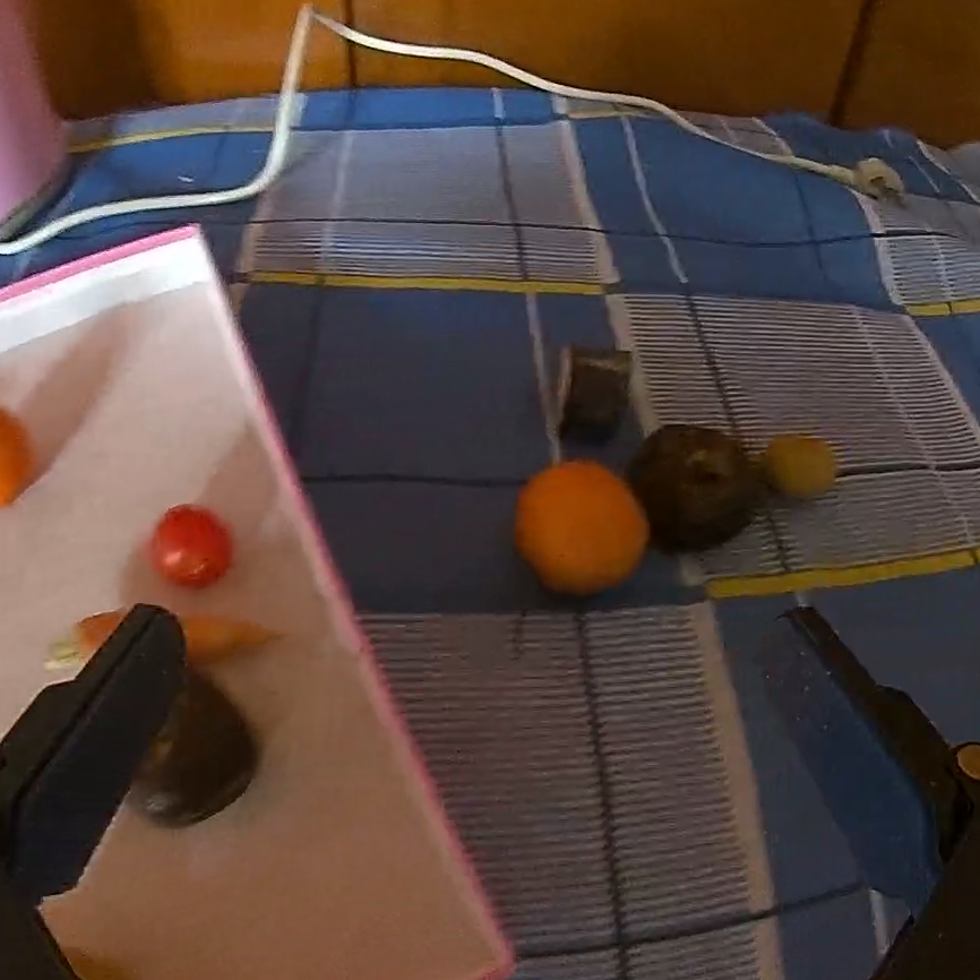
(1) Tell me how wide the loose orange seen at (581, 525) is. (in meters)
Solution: 0.036
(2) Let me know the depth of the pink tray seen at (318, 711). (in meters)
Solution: 0.174
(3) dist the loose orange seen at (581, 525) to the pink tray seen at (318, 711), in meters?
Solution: 0.090
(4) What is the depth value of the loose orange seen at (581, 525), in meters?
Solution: 0.191
